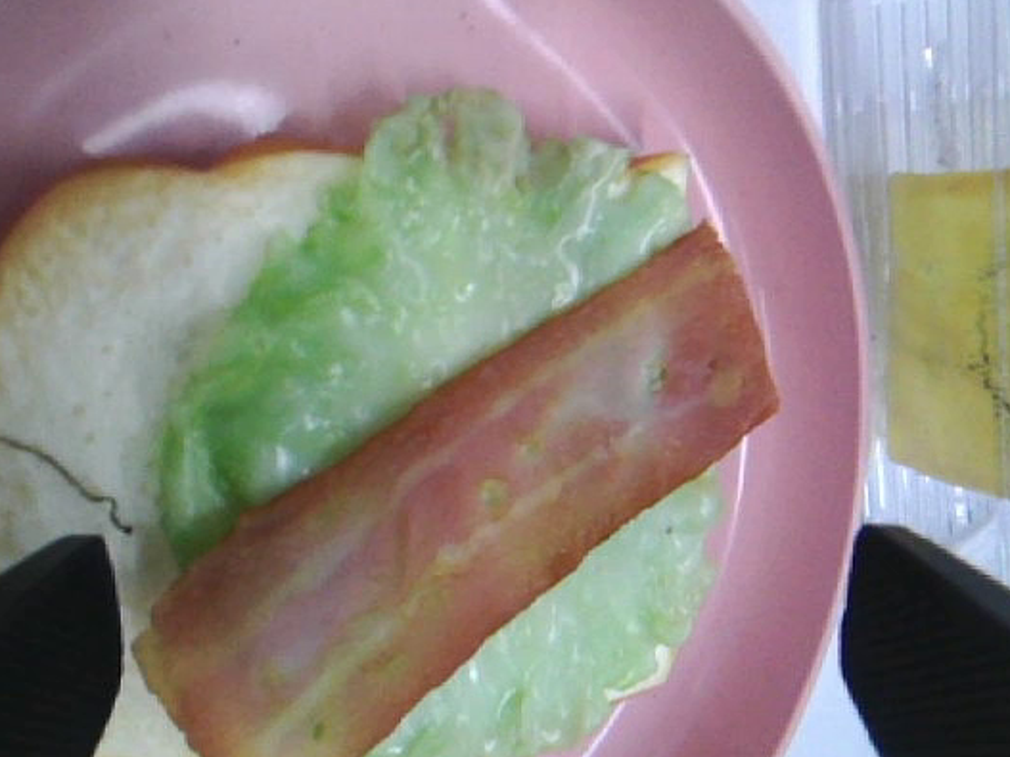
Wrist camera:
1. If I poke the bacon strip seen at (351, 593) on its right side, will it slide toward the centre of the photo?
No
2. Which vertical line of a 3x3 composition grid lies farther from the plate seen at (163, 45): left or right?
Right
